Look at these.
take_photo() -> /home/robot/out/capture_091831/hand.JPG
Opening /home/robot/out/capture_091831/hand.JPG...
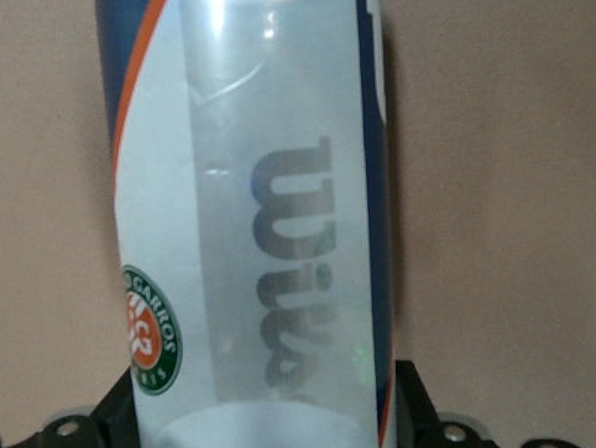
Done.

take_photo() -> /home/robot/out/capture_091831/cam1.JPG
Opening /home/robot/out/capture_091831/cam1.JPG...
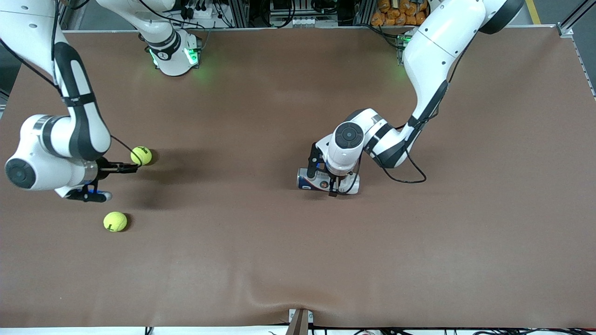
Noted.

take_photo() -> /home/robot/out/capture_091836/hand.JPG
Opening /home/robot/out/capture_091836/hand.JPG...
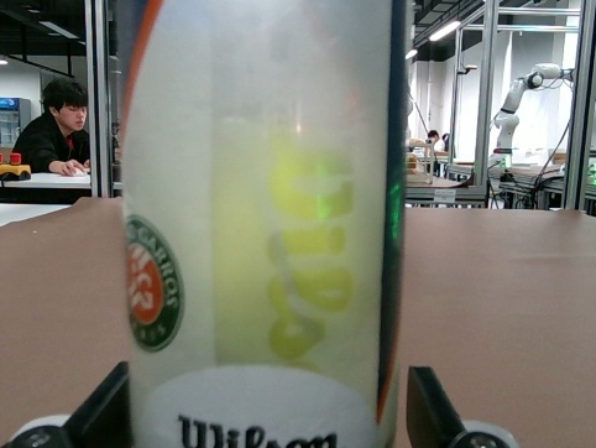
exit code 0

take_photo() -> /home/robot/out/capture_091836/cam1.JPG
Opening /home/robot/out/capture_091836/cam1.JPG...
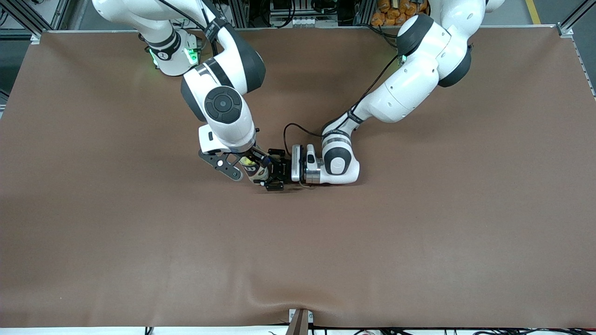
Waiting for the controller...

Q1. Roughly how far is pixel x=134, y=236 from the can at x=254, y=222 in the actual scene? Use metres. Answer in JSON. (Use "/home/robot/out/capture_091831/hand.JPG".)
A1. {"answer_m": 0.029}

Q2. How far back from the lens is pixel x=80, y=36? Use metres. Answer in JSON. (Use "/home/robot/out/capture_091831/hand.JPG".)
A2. {"answer_m": 0.167}

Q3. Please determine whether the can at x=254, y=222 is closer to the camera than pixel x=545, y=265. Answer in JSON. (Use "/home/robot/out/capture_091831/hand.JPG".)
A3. {"answer": true}

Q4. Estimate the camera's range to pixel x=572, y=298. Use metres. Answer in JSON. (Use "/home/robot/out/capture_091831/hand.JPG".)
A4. {"answer_m": 0.171}

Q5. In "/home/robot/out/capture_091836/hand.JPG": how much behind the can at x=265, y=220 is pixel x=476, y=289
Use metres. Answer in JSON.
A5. {"answer_m": 0.420}

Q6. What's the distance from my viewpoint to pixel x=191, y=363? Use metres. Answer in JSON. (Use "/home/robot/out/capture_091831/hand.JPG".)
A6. {"answer_m": 0.105}

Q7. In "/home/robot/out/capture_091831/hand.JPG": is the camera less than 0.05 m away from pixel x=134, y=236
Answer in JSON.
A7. {"answer": false}

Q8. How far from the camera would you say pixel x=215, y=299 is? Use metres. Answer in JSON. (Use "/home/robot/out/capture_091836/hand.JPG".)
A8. {"answer_m": 0.099}

